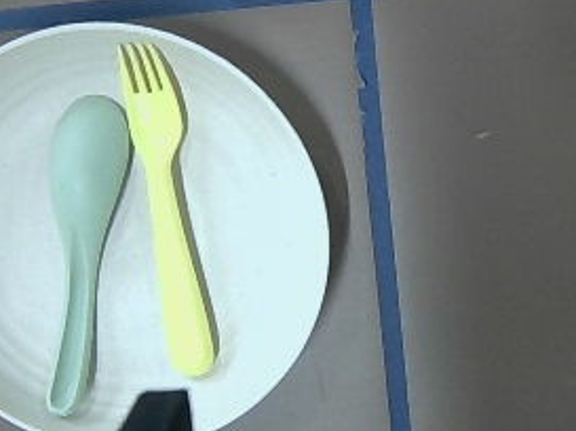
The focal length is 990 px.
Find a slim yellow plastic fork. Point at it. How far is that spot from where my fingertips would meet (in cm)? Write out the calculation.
Where the fingertips would meet: at (487, 416), depth ~ 15.9 cm
Slim yellow plastic fork: at (152, 96), depth ~ 44.8 cm
Ahead = object depth - fingertip depth = 44.8 - 15.9 = 28.9 cm
Right of the fingertips ~ -13.1 cm
Down from the fingertips ~ -7.5 cm
Distance = sqrt(ahead**2 + right**2 + down**2) = sqrt(28.9**2 + (-13.1)**2 + (-7.5)**2) = 32.6 cm
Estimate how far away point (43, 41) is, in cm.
43.5
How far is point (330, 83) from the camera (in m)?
0.457
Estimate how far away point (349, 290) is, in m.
0.475
